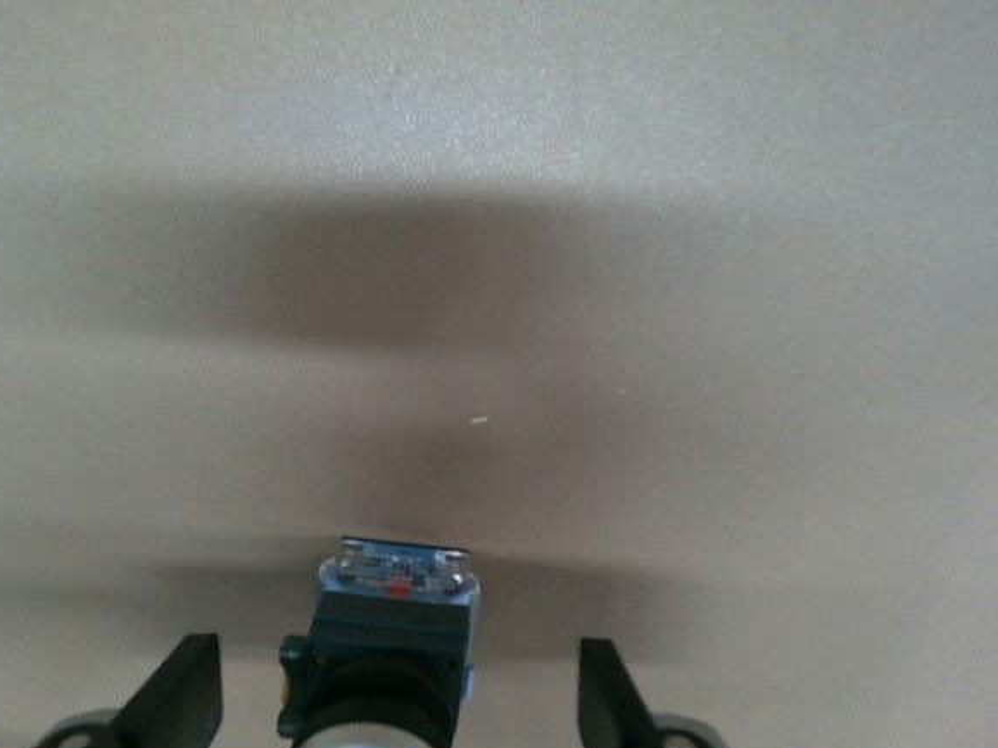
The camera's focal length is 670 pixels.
The gripper is lined up with the yellow button @ (392, 645) once it moves 0 cm to the left and 2 cm up.
The yellow button @ (392, 645) appears at a camera distance of 13 cm.
